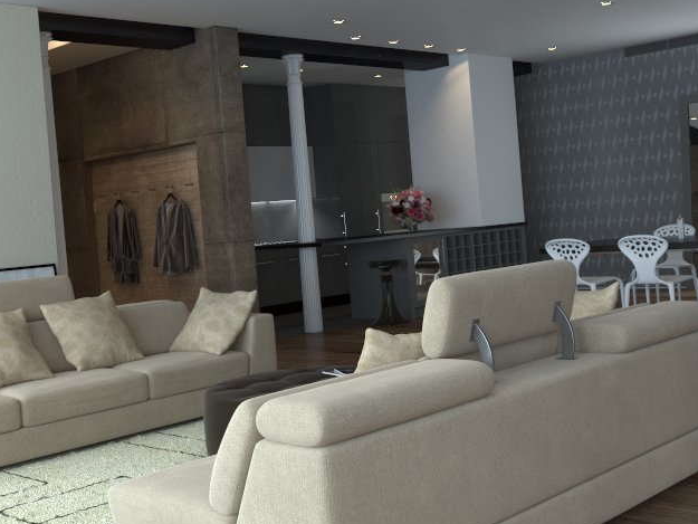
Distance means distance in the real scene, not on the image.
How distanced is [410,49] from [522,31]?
1.28 metres

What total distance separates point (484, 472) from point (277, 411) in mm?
720

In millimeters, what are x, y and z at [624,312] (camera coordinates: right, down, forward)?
(1095, 198, 3985)

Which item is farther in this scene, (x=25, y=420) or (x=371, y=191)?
(x=371, y=191)

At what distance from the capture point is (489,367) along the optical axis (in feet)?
9.91

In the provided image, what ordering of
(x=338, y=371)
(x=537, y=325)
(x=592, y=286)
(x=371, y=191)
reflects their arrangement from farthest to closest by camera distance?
(x=371, y=191), (x=592, y=286), (x=338, y=371), (x=537, y=325)

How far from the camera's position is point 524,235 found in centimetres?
1255

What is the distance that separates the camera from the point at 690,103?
11.8 metres

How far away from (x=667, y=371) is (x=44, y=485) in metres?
2.84

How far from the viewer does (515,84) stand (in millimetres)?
13429

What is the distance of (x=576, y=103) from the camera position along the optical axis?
12.8m

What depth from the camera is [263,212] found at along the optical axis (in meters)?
13.4

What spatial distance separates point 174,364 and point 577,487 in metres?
3.07

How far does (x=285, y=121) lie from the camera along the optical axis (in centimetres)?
1320

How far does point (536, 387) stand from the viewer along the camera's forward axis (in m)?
3.18

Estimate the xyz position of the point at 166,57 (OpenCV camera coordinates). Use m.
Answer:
(-1.75, -1.96, 9.40)

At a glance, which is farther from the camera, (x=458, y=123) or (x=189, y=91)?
(x=458, y=123)

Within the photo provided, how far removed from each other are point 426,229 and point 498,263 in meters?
0.98

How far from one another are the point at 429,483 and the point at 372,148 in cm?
1129

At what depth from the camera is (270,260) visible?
12375 mm

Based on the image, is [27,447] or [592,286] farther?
[592,286]

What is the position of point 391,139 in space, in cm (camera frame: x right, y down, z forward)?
(60, -176, 1414)

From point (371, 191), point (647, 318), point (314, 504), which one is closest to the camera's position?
point (314, 504)
